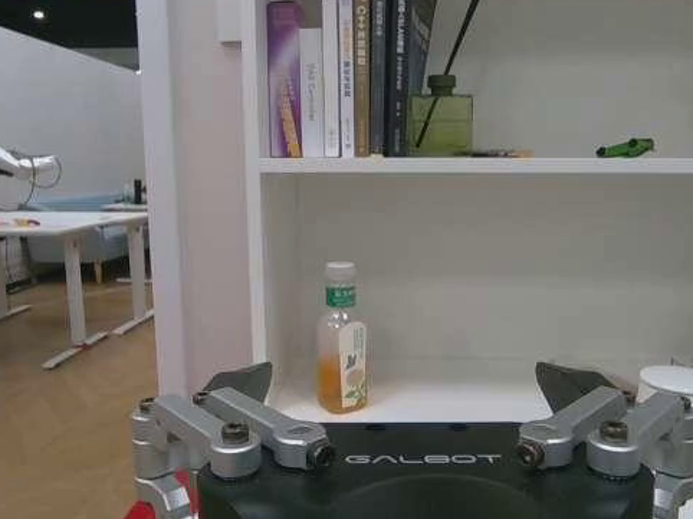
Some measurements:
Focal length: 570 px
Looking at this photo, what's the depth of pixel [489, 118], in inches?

36.1 inches

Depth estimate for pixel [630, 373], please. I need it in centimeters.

89.8 centimeters

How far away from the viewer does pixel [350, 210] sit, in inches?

38.1 inches

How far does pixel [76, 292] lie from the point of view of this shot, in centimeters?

324.6 centimeters

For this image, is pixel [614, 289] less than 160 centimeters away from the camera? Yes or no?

yes

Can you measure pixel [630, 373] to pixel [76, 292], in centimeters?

306.4 centimeters

